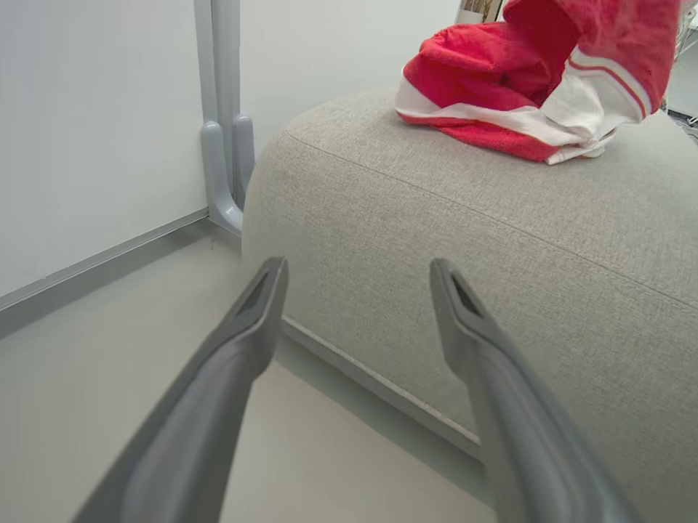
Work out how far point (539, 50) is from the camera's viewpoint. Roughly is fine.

about 12in

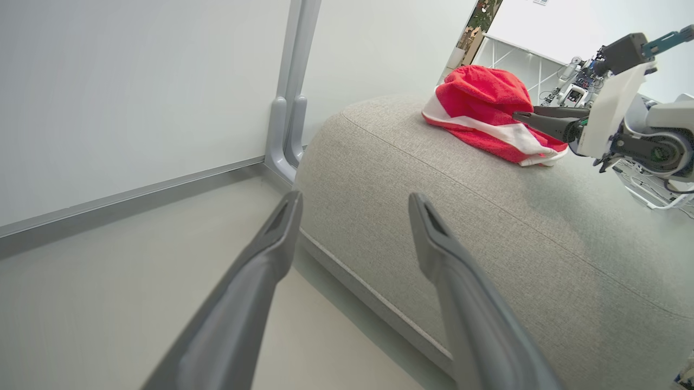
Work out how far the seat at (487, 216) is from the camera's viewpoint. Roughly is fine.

about 12in

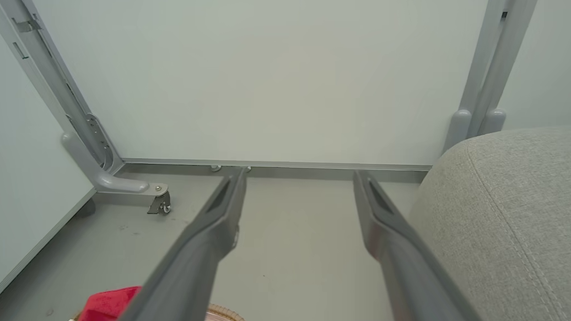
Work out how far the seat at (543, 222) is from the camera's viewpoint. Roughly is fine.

about 9in

